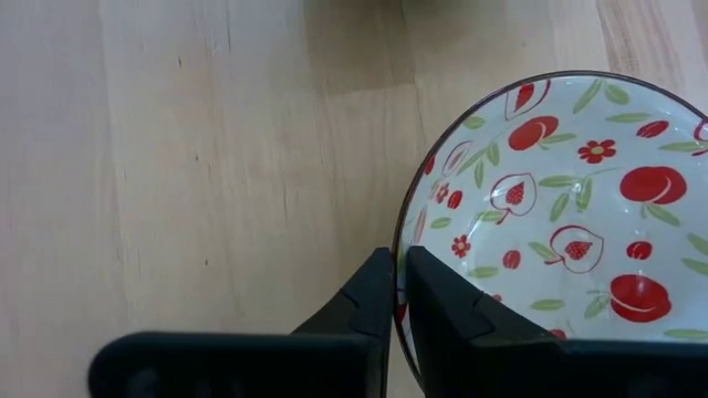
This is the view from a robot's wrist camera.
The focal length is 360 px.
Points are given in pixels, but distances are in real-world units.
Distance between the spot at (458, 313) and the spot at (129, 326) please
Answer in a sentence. The distance of the spot at (458, 313) from the spot at (129, 326) is about 5.6 inches.
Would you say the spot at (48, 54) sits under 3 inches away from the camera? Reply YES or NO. NO.
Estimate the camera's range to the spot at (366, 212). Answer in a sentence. The spot at (366, 212) lies at roughly 6.1 inches from the camera.
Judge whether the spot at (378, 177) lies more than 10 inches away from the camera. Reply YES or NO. NO.
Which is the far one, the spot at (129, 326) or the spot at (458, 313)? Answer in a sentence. Of the spot at (129, 326) and the spot at (458, 313), the more distant from the viewpoint is the spot at (129, 326).
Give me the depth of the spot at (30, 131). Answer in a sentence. The spot at (30, 131) appears at a camera distance of 6.1 inches.
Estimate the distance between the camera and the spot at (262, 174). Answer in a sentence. Relative to the camera, the spot at (262, 174) sits at a depth of 6.1 inches.
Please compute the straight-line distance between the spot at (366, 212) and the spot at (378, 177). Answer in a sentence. As the crow flies, the spot at (366, 212) to the spot at (378, 177) is 0.7 inches.
